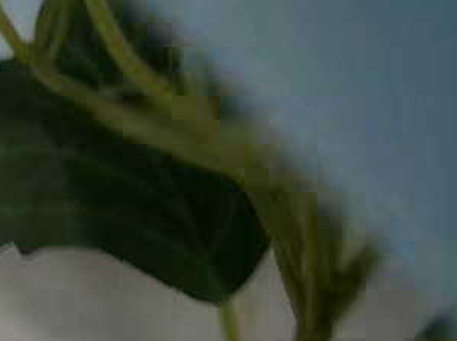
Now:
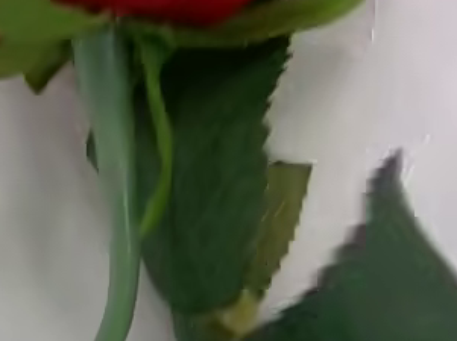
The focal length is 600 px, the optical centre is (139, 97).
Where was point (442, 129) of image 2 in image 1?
out of view
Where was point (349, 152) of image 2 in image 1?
out of view
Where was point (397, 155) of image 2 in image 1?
out of view
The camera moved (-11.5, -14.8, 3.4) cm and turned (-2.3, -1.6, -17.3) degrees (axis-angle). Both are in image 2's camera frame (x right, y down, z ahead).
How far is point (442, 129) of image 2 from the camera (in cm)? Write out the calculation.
In image 1: out of view, so can't triangulate
Depth ≈ 10.7 cm
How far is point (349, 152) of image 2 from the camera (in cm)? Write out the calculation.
In image 1: out of view, so can't triangulate
Depth ≈ 11.0 cm
